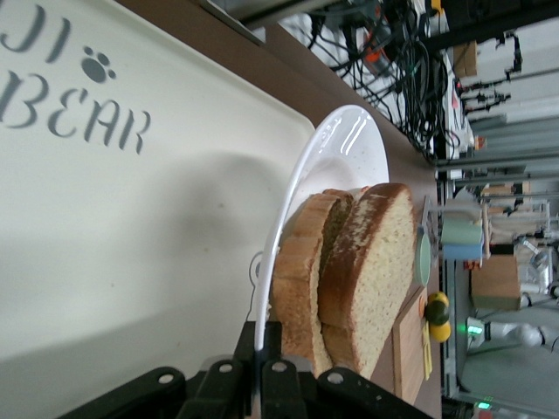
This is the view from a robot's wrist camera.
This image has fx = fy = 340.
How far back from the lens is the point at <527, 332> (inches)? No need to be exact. That's 94 inches.
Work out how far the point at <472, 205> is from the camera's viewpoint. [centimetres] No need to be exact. Approximately 107 centimetres.
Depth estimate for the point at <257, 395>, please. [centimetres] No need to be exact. Looks like 13 centimetres.
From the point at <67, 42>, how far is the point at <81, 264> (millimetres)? It comes to 124 millimetres.
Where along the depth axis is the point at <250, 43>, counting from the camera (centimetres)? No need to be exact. Roughly 33 centimetres from the viewpoint.
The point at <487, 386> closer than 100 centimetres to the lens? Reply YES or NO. NO
